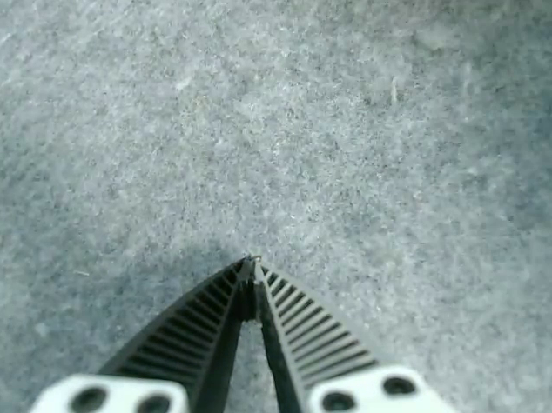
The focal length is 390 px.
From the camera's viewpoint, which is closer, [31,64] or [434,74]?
[434,74]

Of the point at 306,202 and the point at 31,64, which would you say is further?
the point at 31,64

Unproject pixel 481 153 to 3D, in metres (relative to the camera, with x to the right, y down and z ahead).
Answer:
(0.070, -0.018, 0.133)

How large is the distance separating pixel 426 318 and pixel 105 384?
10.0 centimetres

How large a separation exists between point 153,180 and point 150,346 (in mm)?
76

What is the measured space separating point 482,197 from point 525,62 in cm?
5.0

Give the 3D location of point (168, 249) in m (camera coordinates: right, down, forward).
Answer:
(-0.039, 0.016, 0.143)

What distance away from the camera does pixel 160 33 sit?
0.15 meters

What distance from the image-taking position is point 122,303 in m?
0.14

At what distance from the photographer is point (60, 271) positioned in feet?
0.48

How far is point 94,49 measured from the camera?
0.16m

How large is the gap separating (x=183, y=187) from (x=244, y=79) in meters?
0.05

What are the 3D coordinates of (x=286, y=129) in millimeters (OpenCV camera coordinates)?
(4, -28, 143)

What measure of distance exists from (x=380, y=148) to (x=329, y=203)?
2.6cm

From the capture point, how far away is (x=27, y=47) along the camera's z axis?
16.1 centimetres

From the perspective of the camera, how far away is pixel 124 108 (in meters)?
0.15

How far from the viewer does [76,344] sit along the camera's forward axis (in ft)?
0.47

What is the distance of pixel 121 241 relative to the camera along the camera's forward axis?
146mm

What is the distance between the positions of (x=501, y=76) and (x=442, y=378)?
0.339 feet

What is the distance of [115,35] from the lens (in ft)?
0.51
